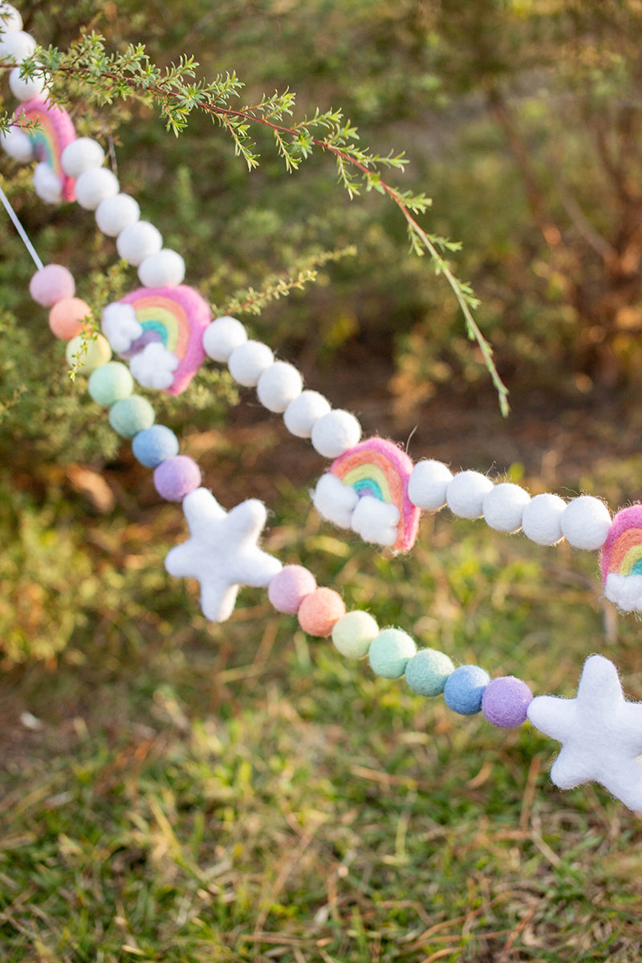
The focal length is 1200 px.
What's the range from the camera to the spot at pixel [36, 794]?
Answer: 29.2 inches
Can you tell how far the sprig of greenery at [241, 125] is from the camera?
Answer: 19.6 inches
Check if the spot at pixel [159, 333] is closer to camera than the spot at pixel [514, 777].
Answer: yes
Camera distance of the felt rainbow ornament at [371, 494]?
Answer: 21.1 inches
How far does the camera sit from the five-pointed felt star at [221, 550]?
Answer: 21.8 inches
